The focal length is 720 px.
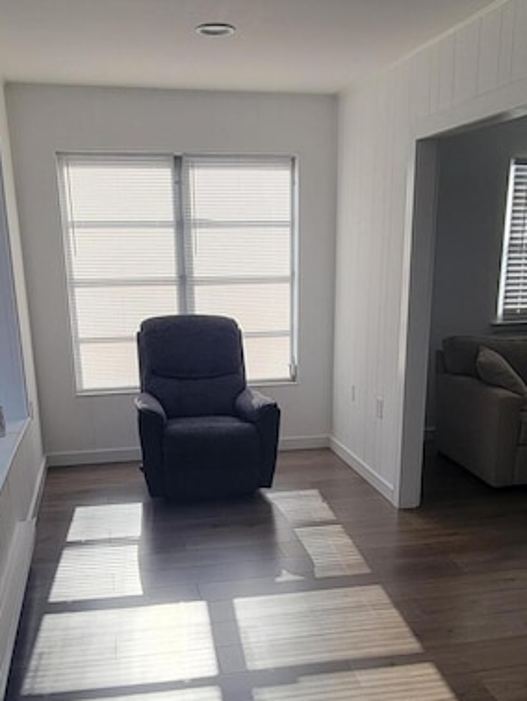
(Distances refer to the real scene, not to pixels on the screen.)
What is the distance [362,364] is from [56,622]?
2708mm

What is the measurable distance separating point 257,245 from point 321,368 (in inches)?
39.5

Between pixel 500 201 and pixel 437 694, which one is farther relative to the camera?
pixel 500 201

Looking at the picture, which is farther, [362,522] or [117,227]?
[117,227]

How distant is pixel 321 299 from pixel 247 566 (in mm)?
2530

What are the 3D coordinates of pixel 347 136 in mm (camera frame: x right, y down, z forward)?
(563, -1356, 5124)

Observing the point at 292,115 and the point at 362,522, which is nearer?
the point at 362,522

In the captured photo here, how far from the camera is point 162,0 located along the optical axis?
10.4 ft

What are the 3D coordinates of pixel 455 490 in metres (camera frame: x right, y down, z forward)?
(1.24, 0.92, 4.53)

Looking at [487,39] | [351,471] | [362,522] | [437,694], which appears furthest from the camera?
[351,471]

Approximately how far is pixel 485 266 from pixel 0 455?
394 cm

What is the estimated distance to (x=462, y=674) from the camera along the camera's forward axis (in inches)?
96.9

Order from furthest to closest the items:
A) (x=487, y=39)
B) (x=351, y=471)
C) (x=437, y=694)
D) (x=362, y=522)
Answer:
(x=351, y=471), (x=362, y=522), (x=487, y=39), (x=437, y=694)

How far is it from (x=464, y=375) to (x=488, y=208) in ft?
4.61

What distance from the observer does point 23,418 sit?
12.8 feet

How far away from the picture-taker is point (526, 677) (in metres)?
2.43

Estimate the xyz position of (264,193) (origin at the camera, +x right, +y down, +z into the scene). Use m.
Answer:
(0.01, -1.04, 5.37)

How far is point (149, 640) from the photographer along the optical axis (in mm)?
2731

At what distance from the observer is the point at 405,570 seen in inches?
132

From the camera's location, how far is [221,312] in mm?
5401

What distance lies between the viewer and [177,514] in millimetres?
4126

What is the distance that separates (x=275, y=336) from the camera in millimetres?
5491

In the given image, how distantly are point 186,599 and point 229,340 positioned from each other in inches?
85.5
